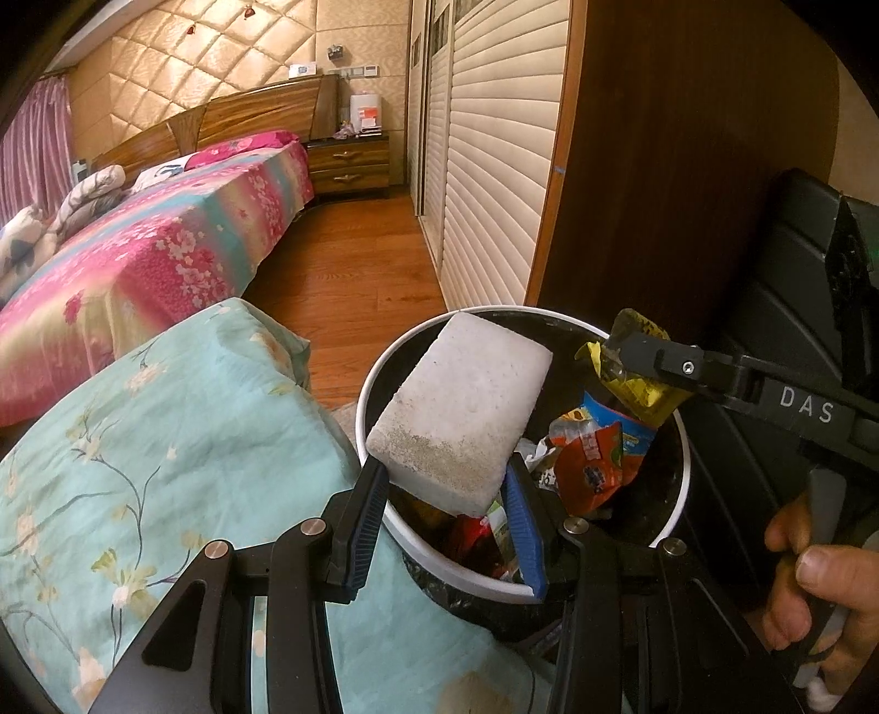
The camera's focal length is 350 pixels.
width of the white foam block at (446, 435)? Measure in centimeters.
4.5
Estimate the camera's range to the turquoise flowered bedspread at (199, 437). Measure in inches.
7.3
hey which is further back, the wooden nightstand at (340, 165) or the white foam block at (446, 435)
wooden nightstand
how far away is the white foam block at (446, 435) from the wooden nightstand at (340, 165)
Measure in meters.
1.944
